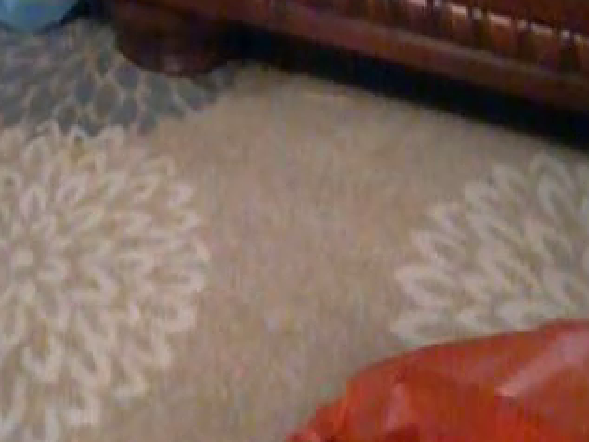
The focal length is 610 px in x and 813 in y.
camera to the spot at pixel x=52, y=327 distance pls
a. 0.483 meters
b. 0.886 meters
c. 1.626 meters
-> a
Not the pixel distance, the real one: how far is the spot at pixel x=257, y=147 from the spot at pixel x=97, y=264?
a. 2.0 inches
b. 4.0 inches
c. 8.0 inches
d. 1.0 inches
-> c
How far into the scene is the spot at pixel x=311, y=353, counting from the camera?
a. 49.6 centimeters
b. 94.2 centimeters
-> a
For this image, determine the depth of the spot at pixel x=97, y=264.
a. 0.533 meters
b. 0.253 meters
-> a
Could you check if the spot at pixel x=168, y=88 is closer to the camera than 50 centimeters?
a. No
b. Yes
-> a
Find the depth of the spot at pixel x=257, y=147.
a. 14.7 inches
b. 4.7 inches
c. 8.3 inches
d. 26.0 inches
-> d
